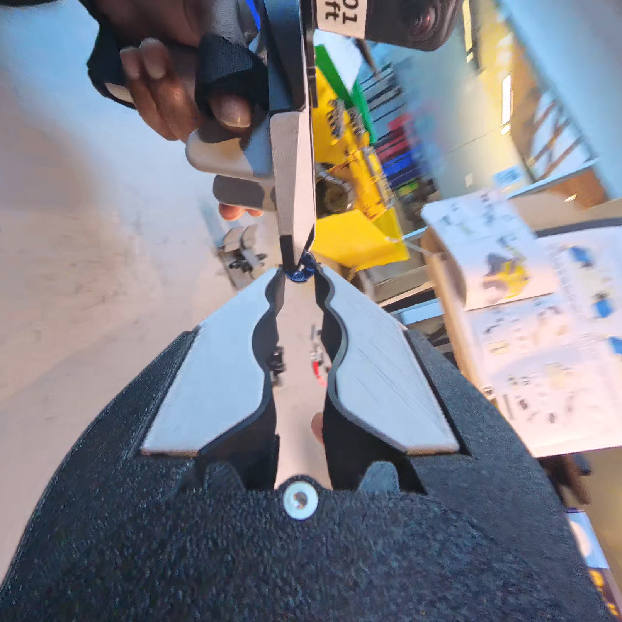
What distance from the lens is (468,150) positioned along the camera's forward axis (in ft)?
13.707

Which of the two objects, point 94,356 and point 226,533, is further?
point 94,356

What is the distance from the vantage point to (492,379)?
1.353ft

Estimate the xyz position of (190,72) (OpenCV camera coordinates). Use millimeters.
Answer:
(-62, -123, 154)

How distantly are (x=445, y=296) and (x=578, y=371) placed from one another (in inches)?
7.32

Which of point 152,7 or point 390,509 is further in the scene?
point 152,7

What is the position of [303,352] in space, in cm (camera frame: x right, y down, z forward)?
(-0.9, 4.6, 36.3)

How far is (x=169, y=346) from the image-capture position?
8.8 centimetres

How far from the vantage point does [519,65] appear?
3.924 m

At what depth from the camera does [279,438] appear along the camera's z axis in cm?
28.0

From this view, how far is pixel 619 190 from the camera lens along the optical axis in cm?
306.5

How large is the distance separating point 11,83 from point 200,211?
13.4cm

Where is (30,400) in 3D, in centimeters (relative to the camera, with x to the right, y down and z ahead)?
(-12.7, 4.0, 14.0)

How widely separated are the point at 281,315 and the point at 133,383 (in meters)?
0.270

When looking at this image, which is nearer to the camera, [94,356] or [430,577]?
[430,577]

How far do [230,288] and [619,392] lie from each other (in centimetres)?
49.6

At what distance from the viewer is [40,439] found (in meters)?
0.140

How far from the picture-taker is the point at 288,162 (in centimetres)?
12.9

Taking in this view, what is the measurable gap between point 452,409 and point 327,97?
0.485 meters

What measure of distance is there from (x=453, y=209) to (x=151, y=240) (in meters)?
0.423

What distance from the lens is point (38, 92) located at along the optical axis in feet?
0.586
